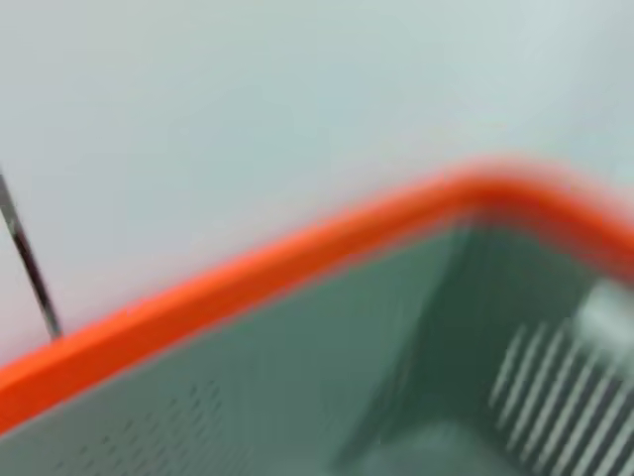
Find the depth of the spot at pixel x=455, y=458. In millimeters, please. 395
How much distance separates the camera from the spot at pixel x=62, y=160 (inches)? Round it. 8
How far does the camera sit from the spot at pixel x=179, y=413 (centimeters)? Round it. 29
